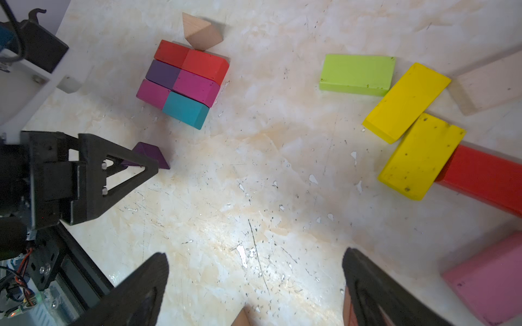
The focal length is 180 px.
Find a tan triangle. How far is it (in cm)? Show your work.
Location: (200, 34)
Endpoints: (194, 48), (204, 20)
Size in the image = sqrt((204 - 194)**2 + (48 - 20)**2) = 30 px
Physical size ~ 3.7 cm
Distance from the camera = focal length * physical size / size in the image = 180 * 3.7 / 30 = 22.2 cm
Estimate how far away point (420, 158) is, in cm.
14.5
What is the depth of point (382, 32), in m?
0.183
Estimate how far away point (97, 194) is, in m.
0.156
